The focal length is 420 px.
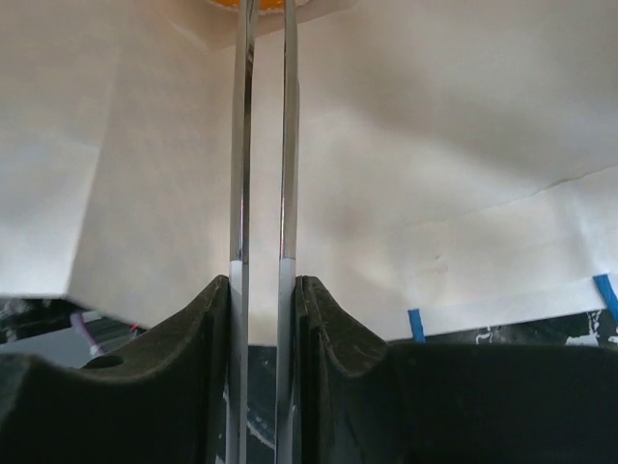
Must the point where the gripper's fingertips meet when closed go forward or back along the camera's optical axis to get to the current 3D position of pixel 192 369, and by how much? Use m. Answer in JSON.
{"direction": "back", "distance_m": 0.069}

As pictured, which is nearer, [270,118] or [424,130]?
[424,130]

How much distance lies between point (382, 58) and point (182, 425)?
0.244 metres

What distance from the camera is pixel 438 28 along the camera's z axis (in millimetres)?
242

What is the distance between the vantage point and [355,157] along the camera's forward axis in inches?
10.65

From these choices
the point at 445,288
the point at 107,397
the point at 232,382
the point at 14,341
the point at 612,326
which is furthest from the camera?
the point at 14,341

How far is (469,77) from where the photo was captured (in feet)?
0.771

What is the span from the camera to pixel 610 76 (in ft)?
0.671

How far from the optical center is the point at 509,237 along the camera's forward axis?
229 mm

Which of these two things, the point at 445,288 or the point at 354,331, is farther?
the point at 445,288

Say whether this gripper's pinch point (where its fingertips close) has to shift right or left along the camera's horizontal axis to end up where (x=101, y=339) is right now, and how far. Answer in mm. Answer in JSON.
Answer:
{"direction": "left", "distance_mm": 200}

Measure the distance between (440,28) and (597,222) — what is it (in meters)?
0.133

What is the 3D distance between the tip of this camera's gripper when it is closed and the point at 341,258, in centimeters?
13.5

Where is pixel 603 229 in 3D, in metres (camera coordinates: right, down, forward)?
(0.142, -0.001, 0.208)

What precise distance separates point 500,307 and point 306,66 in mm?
194

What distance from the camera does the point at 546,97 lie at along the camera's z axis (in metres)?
0.218

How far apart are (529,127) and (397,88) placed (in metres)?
0.077

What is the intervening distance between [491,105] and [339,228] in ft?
0.370

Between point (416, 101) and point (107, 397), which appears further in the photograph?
point (416, 101)

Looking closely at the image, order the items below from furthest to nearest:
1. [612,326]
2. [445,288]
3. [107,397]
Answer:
[445,288] → [612,326] → [107,397]

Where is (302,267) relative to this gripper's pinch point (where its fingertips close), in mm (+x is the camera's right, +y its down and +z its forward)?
(11, 6, 144)

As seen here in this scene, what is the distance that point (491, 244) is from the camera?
233 mm

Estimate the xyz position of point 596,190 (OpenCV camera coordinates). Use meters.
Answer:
(0.139, -0.020, 0.209)

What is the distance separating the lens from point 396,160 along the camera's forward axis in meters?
0.258

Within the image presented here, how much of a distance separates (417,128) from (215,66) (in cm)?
14.0

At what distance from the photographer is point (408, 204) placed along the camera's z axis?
10.03 inches

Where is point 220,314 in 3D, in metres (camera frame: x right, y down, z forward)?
(-0.024, 0.023, 0.114)
